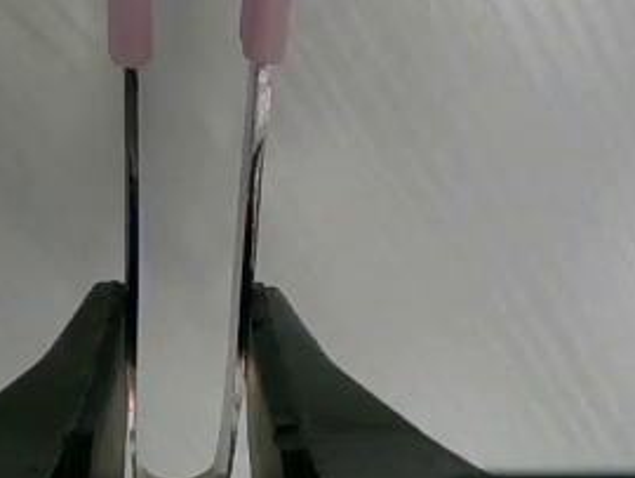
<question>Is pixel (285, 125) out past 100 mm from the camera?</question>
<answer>Yes</answer>
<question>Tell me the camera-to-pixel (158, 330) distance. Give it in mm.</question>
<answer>About 192 mm</answer>
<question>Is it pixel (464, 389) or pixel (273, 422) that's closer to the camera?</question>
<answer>Pixel (273, 422)</answer>
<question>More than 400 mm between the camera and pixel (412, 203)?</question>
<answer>No</answer>
